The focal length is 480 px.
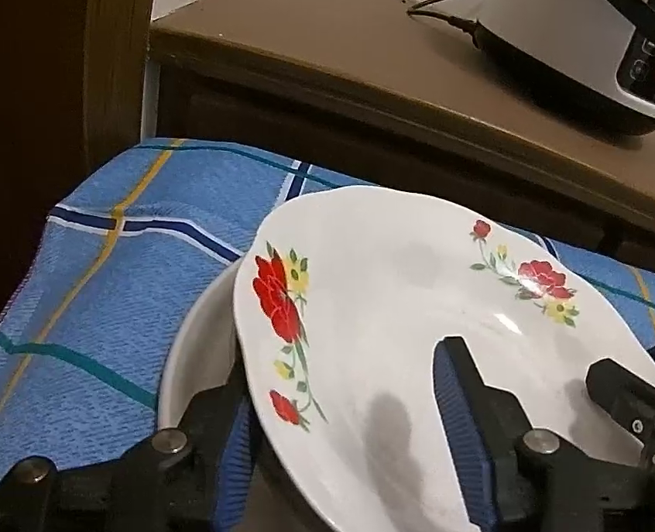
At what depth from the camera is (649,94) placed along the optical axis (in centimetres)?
31.0

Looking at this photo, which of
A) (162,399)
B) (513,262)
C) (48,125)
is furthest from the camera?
(48,125)

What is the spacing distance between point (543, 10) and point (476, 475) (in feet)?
1.179

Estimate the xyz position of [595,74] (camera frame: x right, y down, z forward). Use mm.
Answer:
(208, -145, 306)

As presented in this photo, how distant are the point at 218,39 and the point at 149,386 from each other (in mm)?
227

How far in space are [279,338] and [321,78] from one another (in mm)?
209

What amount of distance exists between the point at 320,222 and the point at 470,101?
200mm

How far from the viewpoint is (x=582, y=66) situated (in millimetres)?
307

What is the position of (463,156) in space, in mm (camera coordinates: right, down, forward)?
(91, -73, 305)

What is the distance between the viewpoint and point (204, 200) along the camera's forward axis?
0.730 ft

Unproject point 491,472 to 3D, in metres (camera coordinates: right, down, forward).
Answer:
(0.028, 0.037, 0.075)

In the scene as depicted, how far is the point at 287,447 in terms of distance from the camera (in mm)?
98

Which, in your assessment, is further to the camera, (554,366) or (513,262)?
(513,262)

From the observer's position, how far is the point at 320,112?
0.303 meters

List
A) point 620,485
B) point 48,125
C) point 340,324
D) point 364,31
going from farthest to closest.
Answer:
point 364,31, point 48,125, point 340,324, point 620,485

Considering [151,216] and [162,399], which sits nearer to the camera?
[162,399]

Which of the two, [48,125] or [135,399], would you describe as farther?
[48,125]

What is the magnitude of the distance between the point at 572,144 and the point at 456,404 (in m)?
0.285

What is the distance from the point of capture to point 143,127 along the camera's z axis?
0.315 metres

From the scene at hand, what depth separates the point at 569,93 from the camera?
328 mm

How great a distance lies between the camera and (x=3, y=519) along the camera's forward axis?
5.9 cm

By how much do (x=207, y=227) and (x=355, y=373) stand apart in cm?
9.7

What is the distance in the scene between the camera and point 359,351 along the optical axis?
0.540 ft
